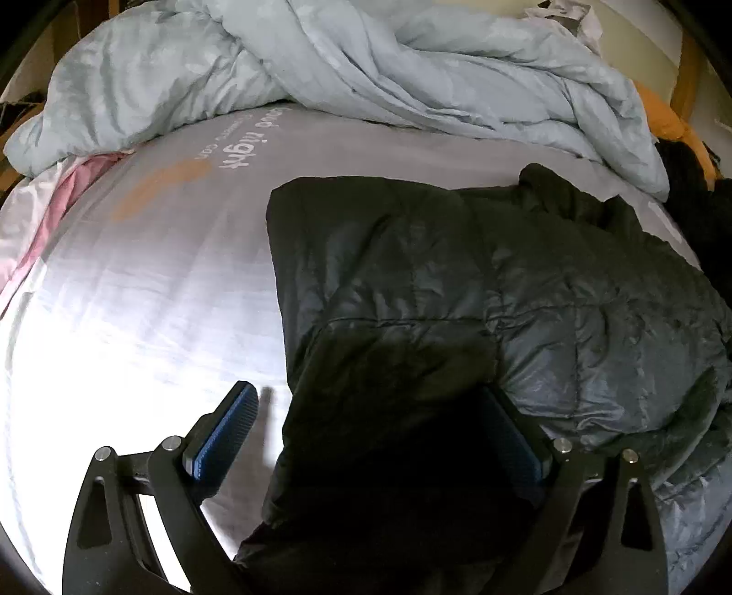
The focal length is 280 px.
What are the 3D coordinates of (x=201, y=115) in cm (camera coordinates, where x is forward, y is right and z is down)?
(33.6, -27.8, -32.5)

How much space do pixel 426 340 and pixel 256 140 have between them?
13.09 inches

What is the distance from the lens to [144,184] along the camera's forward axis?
0.24 meters

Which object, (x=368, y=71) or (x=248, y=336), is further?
(x=368, y=71)

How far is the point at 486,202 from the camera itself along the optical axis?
147 millimetres

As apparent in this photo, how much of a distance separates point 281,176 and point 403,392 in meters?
0.23

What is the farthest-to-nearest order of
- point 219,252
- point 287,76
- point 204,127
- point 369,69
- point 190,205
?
1. point 204,127
2. point 287,76
3. point 369,69
4. point 190,205
5. point 219,252

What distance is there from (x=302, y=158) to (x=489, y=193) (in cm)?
19.1

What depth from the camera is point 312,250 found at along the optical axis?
117mm

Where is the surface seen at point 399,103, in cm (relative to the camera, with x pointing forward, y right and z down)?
(28.4, 4.5, -25.4)

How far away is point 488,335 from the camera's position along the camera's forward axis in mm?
106

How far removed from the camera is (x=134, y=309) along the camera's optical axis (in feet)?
0.47

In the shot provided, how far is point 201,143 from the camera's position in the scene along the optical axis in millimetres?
298

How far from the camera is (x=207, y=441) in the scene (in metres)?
0.07

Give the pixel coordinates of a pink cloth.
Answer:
(51,215)

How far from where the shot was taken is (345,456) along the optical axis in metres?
0.09

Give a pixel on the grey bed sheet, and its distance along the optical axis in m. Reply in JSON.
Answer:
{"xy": [151, 284], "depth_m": 0.157}

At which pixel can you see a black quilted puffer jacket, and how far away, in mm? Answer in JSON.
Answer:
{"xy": [481, 284], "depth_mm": 113}

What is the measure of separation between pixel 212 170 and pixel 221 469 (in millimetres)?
294

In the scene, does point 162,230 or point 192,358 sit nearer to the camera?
point 192,358

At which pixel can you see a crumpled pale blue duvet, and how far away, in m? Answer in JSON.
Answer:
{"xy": [366, 69], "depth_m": 0.252}
